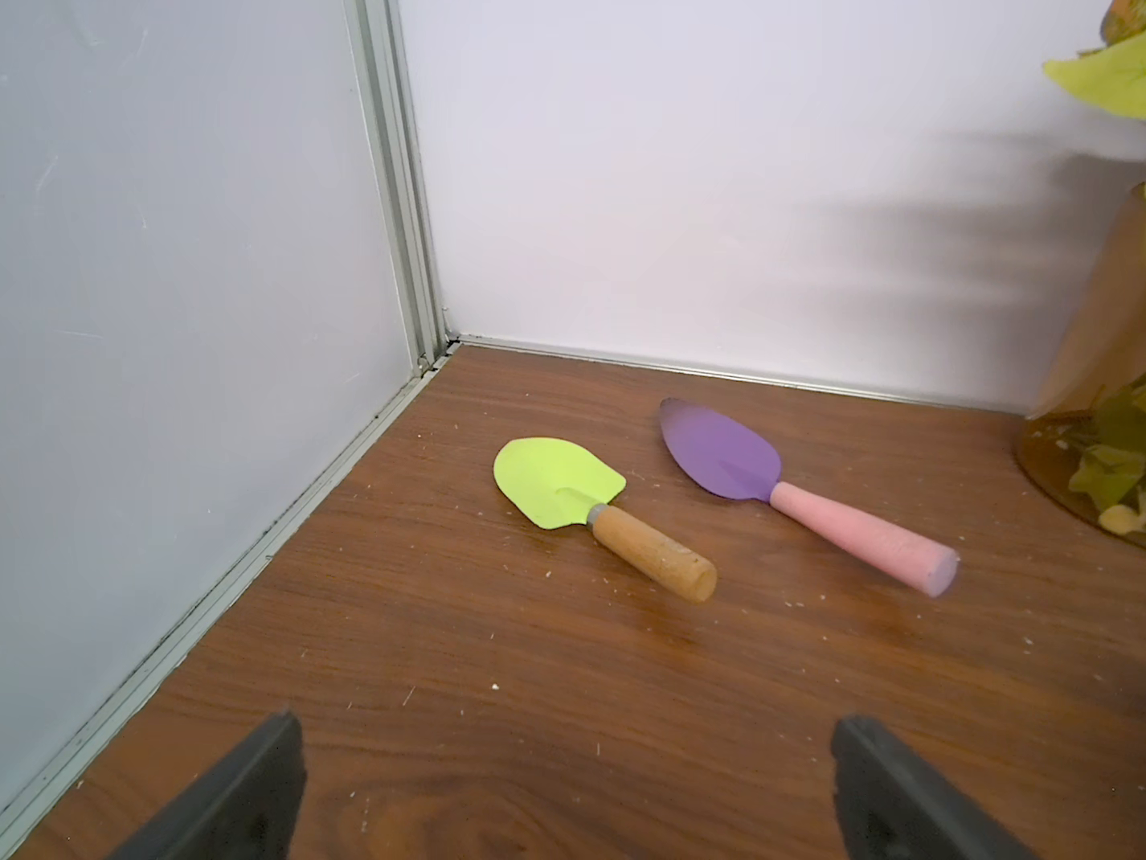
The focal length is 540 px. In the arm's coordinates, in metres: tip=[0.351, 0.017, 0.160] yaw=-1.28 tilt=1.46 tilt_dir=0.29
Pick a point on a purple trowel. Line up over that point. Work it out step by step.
Purple trowel: at (722, 449)
Spot straight below the gripper: below the picture
Error right in the picture ≈ 0.118 m
Error up in the picture ≈ 0.268 m
Picture right, in the arm's axes = (cos(yaw), sin(yaw)) = (cos(-1.28), sin(-1.28)) = (0.287, -0.958)
Picture up, in the arm's axes = (-sin(yaw), cos(yaw)) = (0.958, 0.287)
Move = error right · picture right + error up · picture up = 0.118 · (0.287, -0.958) + 0.268 · (0.958, 0.287) = (0.291, -0.036) m
Goal = tip + move = (0.351, 0.017) + (0.291, -0.036) = (0.642, -0.019) m
Distance to move = √(0.291² + (-0.036)²) = 0.293 m
Already lined up (within 0.02 m)? 0.293 ≥ 0.02, so no
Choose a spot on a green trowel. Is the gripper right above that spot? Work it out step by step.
Green trowel: at (554, 481)
Spot straight below the gripper: below the picture
Error right in the picture ≈ -0.004 m
Error up in the picture ≈ 0.240 m
Picture right, in the arm's axes = (cos(yaw), sin(yaw)) = (cos(-1.28), sin(-1.28)) = (0.287, -0.958)
Picture up, in the arm's axes = (-sin(yaw), cos(yaw)) = (0.958, 0.287)
Move = error right · picture right + error up · picture up = -0.004 · (0.287, -0.958) + 0.240 · (0.958, 0.287) = (0.229, 0.073) m
Goal = tip + move = (0.351, 0.017) + (0.229, 0.073) = (0.580, 0.090) m
Distance to move = √(0.229² + 0.073²) = 0.240 m
Lined up (within 0.02 m)? 0.240 ≥ 0.02, so no
